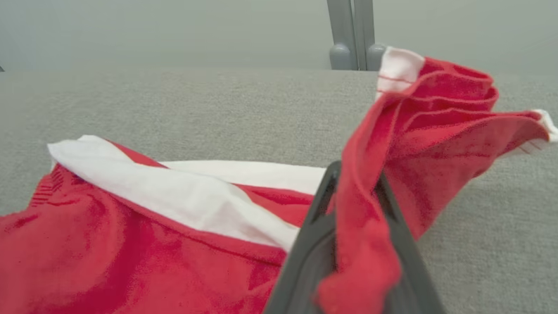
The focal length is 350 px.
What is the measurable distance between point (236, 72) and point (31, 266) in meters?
0.239

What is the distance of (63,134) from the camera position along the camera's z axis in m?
0.333

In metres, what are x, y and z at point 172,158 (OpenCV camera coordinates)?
(-0.076, 0.001, 0.274)

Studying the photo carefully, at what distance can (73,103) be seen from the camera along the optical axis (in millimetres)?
378

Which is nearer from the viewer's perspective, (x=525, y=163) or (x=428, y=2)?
(x=525, y=163)

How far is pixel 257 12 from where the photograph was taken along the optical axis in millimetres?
611

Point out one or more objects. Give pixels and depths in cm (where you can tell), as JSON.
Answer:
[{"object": "garment", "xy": [102, 284], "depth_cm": 17.8}, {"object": "red cloth", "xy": [355, 257]}]

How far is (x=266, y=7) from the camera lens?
59.8cm

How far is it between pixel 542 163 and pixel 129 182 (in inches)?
9.53

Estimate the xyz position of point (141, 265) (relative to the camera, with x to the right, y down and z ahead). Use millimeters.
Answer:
(-68, 55, 192)

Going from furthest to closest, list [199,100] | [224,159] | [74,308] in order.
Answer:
1. [199,100]
2. [224,159]
3. [74,308]

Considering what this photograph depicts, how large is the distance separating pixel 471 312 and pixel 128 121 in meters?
0.299

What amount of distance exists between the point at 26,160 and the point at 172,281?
212 millimetres

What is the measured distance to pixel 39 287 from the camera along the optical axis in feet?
0.579

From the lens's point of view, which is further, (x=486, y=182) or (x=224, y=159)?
(x=224, y=159)

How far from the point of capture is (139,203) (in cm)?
20.0

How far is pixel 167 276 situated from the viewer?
18.5 centimetres

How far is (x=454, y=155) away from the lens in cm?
12.1
